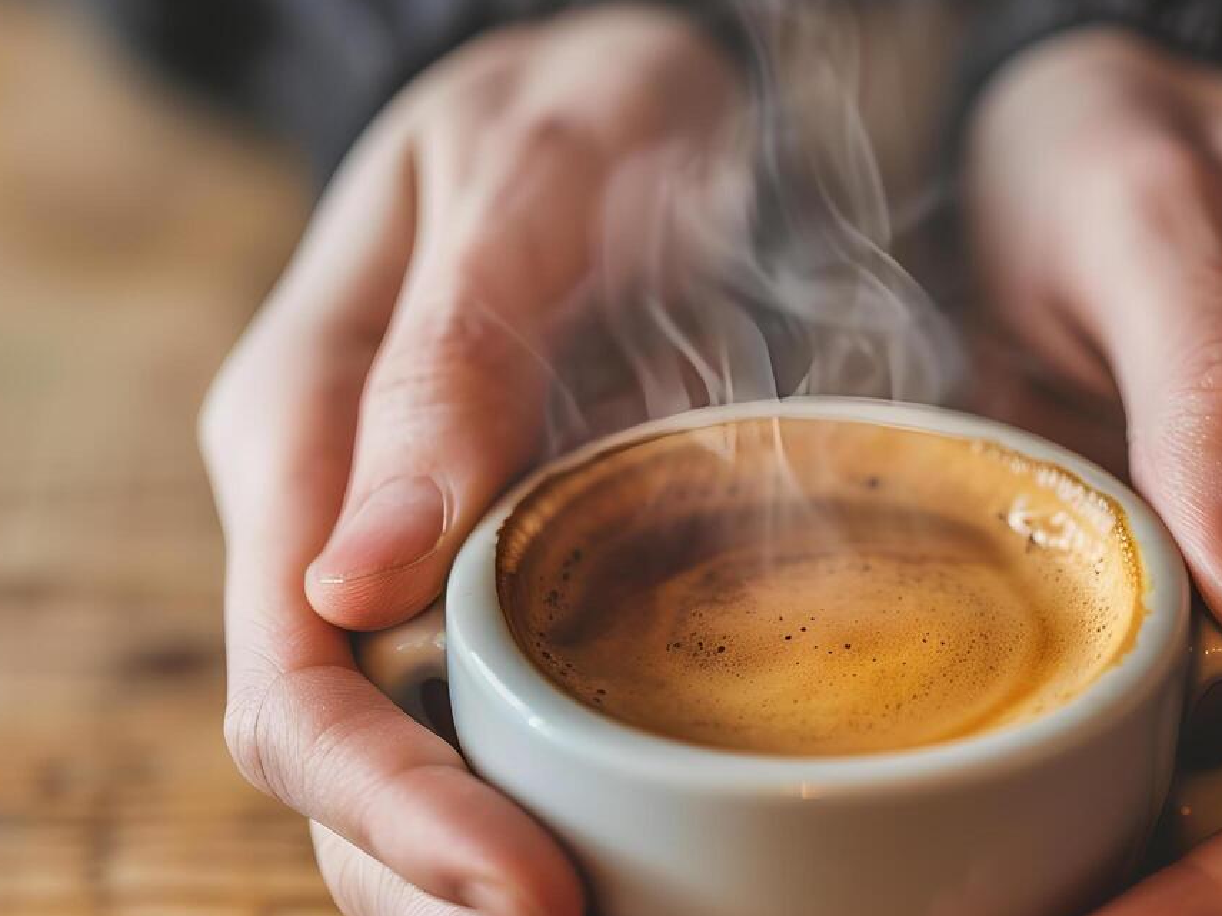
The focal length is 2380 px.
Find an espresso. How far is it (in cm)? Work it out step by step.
Pixel: (821, 585)
Edge pixels: (503, 580), (1139, 590)
Size in the image = sqrt((1139 - 503)^2 + (590 - 580)^2) = 636 px
Physical size ≈ 8.5 cm
Distance from the camera = focal length * physical size / size in the image = 2380 * 8.5 / 636 = 31.8 cm
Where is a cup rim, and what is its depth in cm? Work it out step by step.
Pixel: (826, 769)
Edge pixels: (448, 646), (1184, 619)
Size in the image = sqrt((1184 - 448)^2 + (646 - 619)^2) = 736 px
Physical size ≈ 8.5 cm
Distance from the camera = focal length * physical size / size in the image = 2380 * 8.5 / 736 = 27.5 cm
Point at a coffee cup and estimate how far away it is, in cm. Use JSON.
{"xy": [856, 836], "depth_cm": 26.1}
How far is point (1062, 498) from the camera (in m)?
0.319
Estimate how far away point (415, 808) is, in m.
0.281
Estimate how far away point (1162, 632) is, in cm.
28.4
